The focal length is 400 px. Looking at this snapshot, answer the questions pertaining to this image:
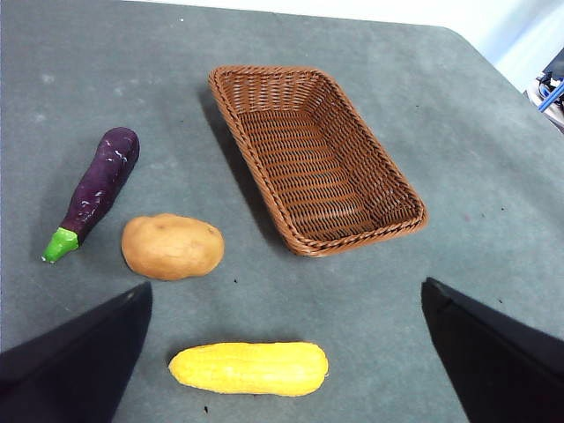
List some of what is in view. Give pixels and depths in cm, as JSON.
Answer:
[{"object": "eggplant", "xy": [95, 191], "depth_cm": 38.4}, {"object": "potato", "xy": [173, 248], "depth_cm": 35.4}, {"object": "corn cob", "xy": [248, 369], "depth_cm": 32.5}]

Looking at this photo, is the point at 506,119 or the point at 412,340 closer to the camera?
the point at 412,340

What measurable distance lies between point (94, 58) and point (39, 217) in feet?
0.878

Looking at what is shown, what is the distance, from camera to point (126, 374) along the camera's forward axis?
11.2 centimetres

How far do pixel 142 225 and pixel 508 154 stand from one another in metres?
0.684

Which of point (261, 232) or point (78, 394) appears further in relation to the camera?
point (261, 232)

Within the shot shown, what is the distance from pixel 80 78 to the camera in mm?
516

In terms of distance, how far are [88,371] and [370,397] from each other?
347 mm

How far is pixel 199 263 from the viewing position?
369 mm

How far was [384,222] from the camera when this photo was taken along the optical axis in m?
0.512

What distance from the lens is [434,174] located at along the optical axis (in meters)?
0.644

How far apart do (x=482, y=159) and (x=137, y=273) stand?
61.1cm

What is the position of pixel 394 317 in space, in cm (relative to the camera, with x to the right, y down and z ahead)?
(11.9, 11.9, 45.1)

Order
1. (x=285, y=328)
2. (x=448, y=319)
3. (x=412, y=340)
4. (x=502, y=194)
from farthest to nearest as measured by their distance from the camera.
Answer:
(x=502, y=194) → (x=412, y=340) → (x=285, y=328) → (x=448, y=319)

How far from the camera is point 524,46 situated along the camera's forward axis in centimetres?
129.7

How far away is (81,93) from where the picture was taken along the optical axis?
50.1cm

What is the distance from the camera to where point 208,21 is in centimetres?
69.8

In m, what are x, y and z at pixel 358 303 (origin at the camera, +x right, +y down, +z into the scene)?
(0.077, 0.102, 0.446)
